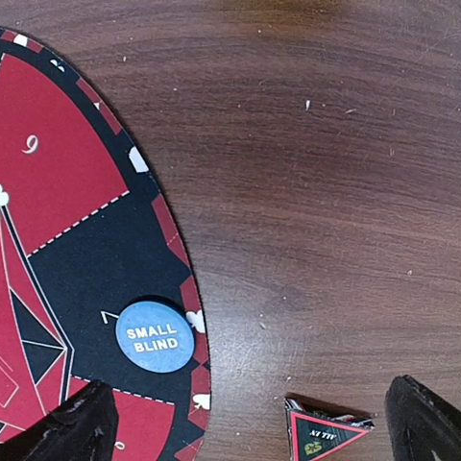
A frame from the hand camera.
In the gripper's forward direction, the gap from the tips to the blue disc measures 7.6 centimetres.
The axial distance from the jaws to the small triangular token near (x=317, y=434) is 5.2 centimetres.
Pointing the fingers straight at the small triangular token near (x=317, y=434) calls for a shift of 4.6 centimetres to the right and 11.3 centimetres down.
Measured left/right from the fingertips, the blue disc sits 5.5 centimetres to the left.
